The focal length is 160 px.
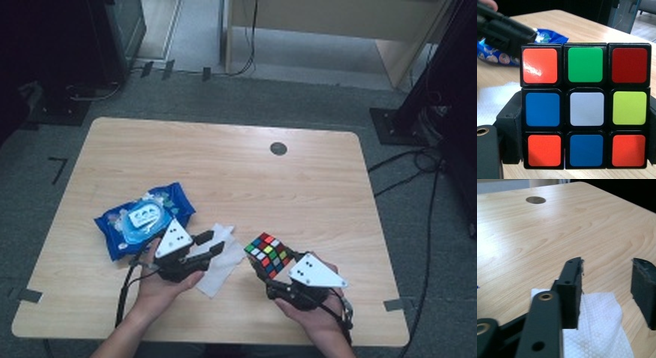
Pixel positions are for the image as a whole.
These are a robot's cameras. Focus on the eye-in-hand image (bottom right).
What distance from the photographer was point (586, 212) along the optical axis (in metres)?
0.401

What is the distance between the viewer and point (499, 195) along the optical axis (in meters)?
0.430

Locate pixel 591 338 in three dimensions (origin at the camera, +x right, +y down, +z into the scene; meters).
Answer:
(0.027, 0.075, 0.169)

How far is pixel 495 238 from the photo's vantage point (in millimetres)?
294

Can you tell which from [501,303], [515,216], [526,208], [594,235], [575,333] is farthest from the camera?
[526,208]

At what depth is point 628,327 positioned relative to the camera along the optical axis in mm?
179

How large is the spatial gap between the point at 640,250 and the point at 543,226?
19.7 cm

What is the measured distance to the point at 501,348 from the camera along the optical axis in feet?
0.215

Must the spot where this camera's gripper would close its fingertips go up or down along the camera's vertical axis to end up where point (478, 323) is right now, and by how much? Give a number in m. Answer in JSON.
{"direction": "down", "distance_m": 0.019}

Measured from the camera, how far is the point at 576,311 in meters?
0.083

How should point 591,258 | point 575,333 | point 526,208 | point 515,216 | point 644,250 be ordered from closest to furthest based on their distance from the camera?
point 575,333 → point 591,258 → point 644,250 → point 515,216 → point 526,208

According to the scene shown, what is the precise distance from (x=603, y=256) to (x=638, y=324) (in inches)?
5.11

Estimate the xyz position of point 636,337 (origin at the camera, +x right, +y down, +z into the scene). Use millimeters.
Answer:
(78, 77, 170)

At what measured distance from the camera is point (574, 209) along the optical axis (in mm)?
408

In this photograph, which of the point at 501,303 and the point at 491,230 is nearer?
the point at 501,303

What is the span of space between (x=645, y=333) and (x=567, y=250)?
0.574 ft

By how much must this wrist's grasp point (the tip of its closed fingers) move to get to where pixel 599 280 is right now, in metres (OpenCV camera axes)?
(0.022, 0.015, 0.123)

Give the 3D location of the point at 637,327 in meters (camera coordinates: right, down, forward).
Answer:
(0.083, 0.069, 0.179)

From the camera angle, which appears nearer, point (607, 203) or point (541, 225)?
point (541, 225)

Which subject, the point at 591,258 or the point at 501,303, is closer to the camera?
the point at 501,303

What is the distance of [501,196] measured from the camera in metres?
0.427

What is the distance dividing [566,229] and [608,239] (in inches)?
3.43

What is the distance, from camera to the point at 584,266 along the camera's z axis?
252 mm

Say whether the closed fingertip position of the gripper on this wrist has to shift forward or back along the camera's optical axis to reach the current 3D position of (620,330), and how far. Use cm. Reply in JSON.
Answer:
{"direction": "forward", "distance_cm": 6.7}

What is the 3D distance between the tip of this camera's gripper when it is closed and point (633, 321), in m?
0.111

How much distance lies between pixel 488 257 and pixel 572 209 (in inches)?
9.33

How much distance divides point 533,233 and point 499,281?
0.404 ft
